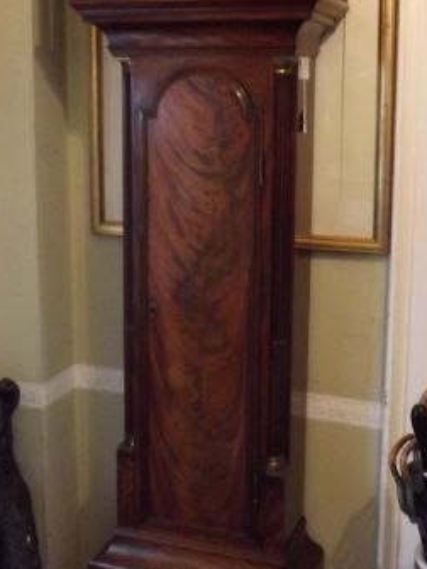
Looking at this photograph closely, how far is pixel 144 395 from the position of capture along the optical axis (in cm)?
156

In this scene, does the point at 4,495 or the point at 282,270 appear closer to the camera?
the point at 282,270

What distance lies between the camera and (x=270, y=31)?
52.4 inches

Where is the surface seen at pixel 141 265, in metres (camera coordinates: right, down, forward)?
(-0.13, -0.04, 1.50)

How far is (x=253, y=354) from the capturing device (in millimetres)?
1475

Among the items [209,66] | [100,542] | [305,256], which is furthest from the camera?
[100,542]

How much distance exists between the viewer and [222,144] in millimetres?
1408

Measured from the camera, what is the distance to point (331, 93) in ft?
5.19

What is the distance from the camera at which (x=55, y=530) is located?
1.88 metres

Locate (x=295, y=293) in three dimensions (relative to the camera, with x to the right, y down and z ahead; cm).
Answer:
(16, 2, 162)

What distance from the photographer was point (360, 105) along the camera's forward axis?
1.57m

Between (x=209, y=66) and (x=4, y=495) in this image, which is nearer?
(x=209, y=66)

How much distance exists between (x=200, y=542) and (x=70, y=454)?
447 mm

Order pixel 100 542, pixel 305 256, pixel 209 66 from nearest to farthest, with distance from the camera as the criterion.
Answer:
pixel 209 66 → pixel 305 256 → pixel 100 542

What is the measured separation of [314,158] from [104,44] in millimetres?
492

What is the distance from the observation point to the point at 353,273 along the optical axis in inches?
65.0

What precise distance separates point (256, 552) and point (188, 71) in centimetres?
86

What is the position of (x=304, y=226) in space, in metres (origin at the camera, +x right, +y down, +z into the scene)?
(0.17, -0.11, 1.61)

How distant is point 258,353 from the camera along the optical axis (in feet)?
4.82

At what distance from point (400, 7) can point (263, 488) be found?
2.97ft

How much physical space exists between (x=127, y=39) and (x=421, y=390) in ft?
2.82

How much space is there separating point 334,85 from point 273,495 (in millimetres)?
760

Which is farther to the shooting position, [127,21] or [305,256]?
[305,256]
